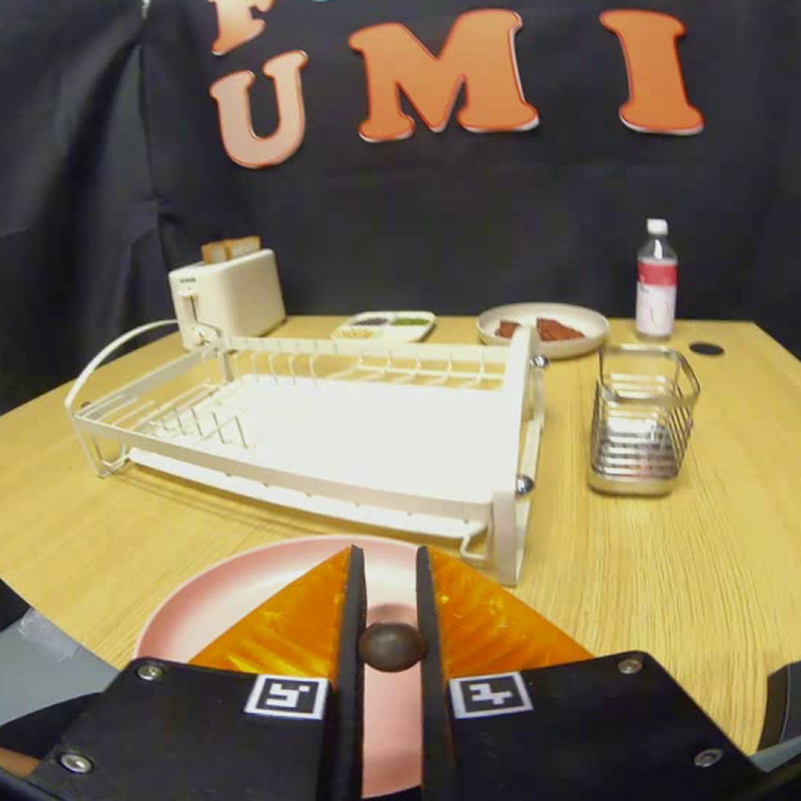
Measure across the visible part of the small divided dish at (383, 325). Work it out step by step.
True span ≈ 15.4 cm
Edge pixels: (336, 327), (432, 327)
Span in pixels = 432 - 336 = 96 px
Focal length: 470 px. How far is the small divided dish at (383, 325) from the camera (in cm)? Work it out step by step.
Depth = focal length * true span / span in pixels = 470 * 15.4 / 96 = 75.4 cm
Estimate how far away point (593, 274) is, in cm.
74.2
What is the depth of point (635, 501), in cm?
28.5
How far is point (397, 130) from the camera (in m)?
0.77
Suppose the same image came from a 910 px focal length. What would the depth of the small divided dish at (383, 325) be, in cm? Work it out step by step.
Depth = focal length * true span / span in pixels = 910 * 15.4 / 96 = 146.0 cm
